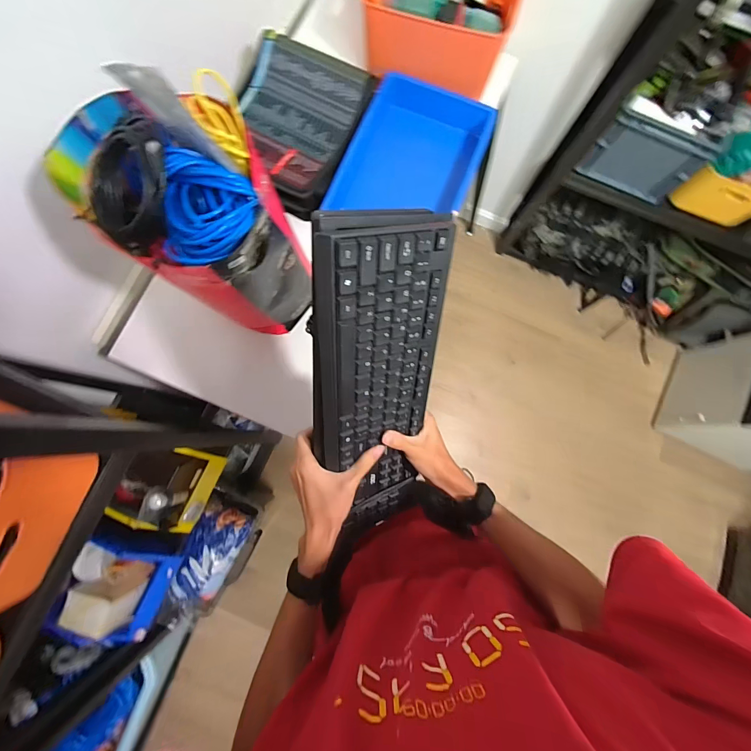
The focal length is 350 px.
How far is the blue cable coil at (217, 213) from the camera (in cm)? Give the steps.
Edge pixels: (187, 149), (187, 266)
Real size ≈ 16.0 cm
Size in pixels = 266 - 149 = 117 px
Distance from the camera = focal length × real size / size in pixels = 350 × 16.0 / 117 = 47.9 cm
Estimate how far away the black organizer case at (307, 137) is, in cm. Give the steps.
Edge pixels: (357, 67), (286, 211)
Real size ≈ 39.2 cm
Size in pixels = √((357 - 286)² + (211 - 67)²) = 161 px
Distance from the camera = focal length × real size / size in pixels = 350 × 39.2 / 161 = 85.2 cm
